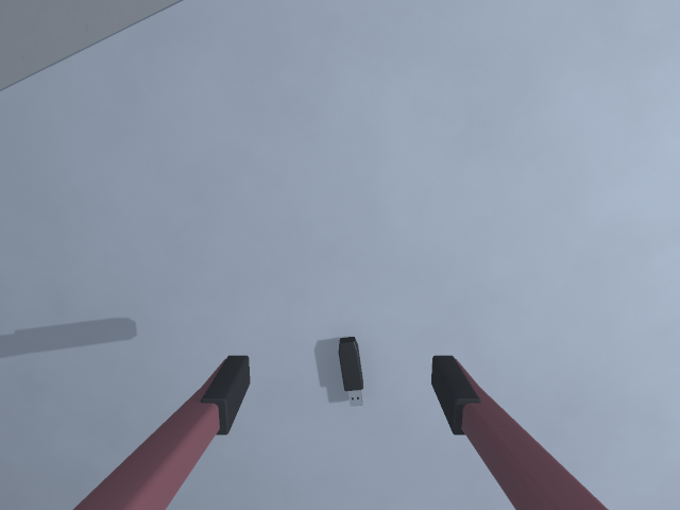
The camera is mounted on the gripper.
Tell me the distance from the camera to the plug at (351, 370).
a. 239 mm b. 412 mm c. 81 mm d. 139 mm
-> a
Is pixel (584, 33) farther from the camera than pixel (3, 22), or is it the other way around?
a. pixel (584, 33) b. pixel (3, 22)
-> b
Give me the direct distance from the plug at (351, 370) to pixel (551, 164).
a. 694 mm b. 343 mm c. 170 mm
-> c
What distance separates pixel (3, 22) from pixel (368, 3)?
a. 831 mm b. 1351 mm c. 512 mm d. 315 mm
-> b
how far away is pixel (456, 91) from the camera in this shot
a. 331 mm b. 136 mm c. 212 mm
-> c
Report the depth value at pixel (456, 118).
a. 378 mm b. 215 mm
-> b
